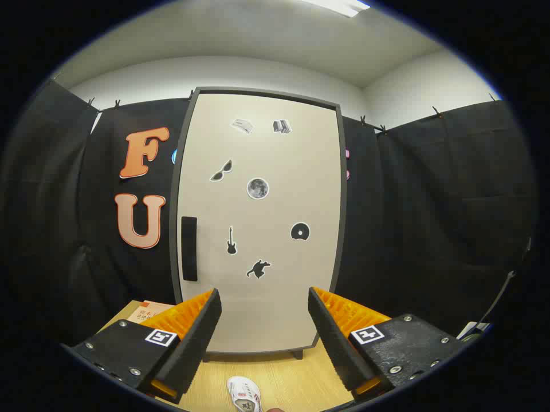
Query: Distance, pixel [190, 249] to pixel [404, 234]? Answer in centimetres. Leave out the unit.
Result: 114.4
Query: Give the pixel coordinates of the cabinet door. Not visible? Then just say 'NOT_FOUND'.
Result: [259, 223]
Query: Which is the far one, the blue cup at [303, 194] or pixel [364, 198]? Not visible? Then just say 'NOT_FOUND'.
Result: NOT_FOUND
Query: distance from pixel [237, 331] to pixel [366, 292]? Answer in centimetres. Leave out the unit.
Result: 99.8
